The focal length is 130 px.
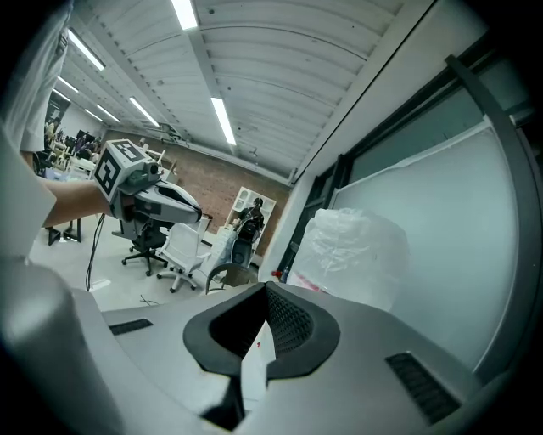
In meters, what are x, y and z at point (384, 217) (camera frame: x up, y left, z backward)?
(0.008, -0.768, -0.707)

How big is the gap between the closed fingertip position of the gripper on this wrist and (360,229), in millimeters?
182

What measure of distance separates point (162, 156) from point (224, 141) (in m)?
1.877

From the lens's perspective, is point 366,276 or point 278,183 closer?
point 366,276

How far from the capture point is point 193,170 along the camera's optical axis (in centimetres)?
346.1

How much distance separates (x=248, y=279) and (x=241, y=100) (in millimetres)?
2571

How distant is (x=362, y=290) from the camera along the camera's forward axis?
6.60 inches

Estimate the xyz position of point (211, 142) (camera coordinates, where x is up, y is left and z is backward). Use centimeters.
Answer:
(221.8, 173.6, -325.1)

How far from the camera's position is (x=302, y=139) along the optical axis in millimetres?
2037

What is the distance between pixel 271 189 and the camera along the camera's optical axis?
361.5 centimetres

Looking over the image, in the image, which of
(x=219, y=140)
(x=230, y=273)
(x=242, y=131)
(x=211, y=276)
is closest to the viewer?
(x=211, y=276)

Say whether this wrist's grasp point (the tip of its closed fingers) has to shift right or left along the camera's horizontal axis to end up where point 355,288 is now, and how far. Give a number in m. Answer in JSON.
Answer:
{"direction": "right", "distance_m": 0.146}

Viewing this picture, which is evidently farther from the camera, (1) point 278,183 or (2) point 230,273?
(1) point 278,183

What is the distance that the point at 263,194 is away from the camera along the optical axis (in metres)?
3.595

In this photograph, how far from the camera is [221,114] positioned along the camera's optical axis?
5.205 feet

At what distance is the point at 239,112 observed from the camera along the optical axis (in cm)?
186.1

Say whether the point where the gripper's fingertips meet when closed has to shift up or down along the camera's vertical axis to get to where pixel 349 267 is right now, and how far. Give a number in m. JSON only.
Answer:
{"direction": "down", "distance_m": 0.029}

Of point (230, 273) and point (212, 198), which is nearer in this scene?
point (230, 273)

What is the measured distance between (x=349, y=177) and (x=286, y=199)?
2.201 meters

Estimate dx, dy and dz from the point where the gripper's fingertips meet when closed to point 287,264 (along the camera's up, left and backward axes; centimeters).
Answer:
(-86.8, -32.5, -236.1)

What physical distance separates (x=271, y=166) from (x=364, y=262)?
3.599 m

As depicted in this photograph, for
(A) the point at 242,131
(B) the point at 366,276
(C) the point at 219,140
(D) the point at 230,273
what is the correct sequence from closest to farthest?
1. (B) the point at 366,276
2. (D) the point at 230,273
3. (A) the point at 242,131
4. (C) the point at 219,140

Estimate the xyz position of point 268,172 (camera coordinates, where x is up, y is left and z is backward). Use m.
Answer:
(1.209, 0.070, -3.256)

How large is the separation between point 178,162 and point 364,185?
475.3 cm

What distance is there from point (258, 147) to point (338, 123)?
1992mm

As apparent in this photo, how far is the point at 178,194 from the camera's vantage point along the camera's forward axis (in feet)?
0.635

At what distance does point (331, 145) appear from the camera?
5.246 ft
